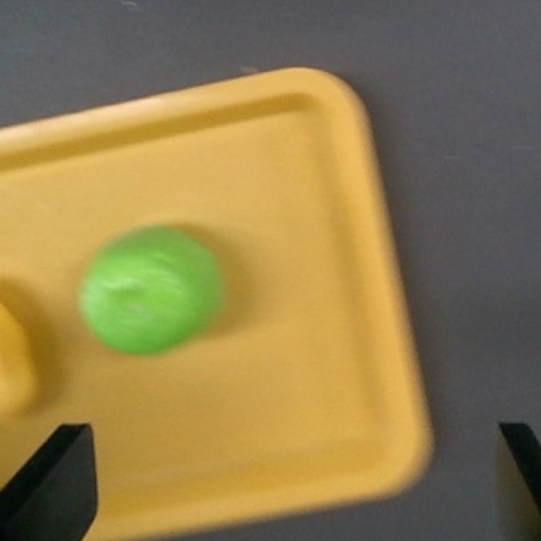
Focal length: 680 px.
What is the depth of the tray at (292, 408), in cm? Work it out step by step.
Actual size ≈ 26.1 cm
Opposite edges: (75, 114), (163, 534)
Apparent size = sqrt((163 - 75)^2 + (534 - 114)^2) = 429 px
Depth = focal length * actual size / apparent size = 680 * 26.1 / 429 = 41.4 cm
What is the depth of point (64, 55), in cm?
40.8
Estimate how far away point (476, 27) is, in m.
0.405
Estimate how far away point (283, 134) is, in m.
0.413
